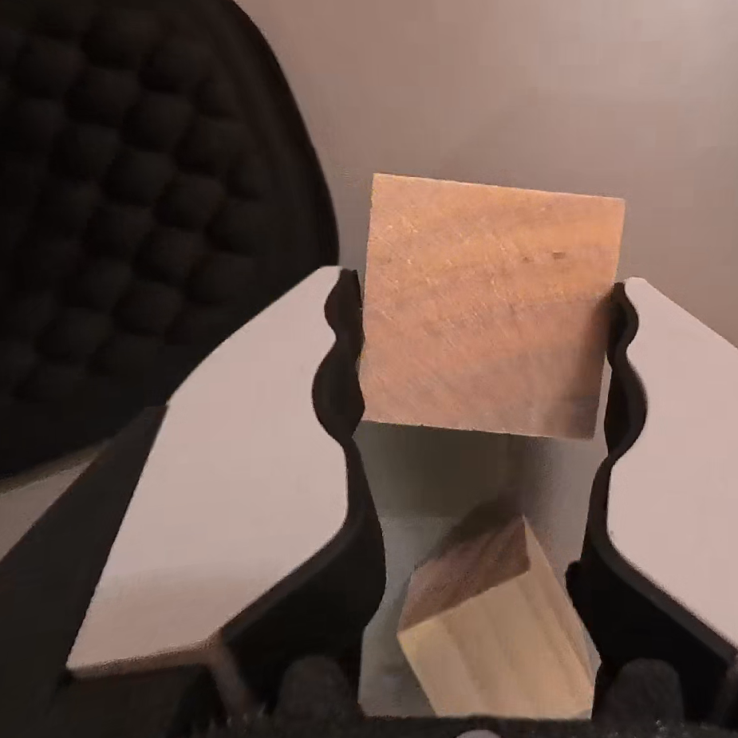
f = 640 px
Judge whether the wooden cube at (486,308) lies more than 20 centimetres away from the camera. Reply YES or NO.
Answer:
NO
Where along the depth axis is the spot at (112,309), counting from the camera? A rough figure will do.
Answer:
about 19 centimetres
distance camera the spot at (309,665)
A rough figure will do.
Answer:
about 6 centimetres
Not the pixel distance, the real one: how far is the wooden cube at (486,308) from the spot at (214,594)? A rough figure will do.
Answer:
about 8 centimetres
how far is the spot at (112,309) from the spot at (305,428) in real life
A rough figure will do.
Answer:
about 12 centimetres
